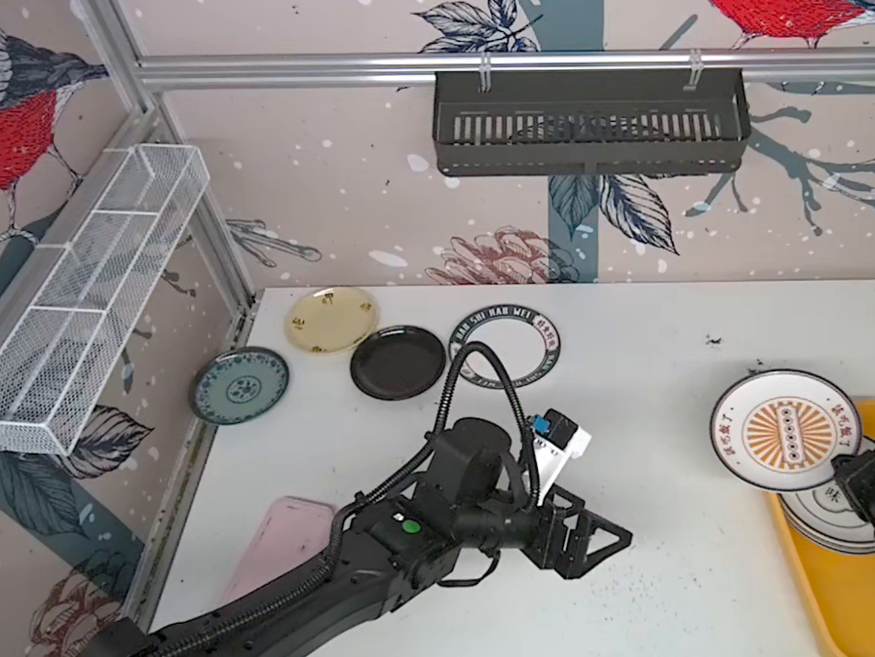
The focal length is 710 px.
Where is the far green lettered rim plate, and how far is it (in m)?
(546, 329), 1.159 m
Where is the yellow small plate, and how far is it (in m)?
(345, 318), 1.185 m
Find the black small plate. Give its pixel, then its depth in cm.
(400, 362), 110.1 cm
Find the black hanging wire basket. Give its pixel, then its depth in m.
(695, 121), 0.950 m
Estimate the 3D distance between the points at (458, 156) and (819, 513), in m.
0.662
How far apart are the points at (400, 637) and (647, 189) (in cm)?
74.7
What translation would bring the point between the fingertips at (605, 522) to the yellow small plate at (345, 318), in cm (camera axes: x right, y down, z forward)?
-40.0, -24.2, 41.6
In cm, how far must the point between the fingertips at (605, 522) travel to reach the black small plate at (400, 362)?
47.2
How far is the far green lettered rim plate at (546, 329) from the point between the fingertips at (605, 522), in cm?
45.2
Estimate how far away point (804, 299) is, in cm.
122.2
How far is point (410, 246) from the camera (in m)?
1.203
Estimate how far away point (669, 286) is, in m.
1.240
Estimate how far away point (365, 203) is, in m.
1.138
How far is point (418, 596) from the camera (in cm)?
61.6
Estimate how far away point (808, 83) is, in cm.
99.1
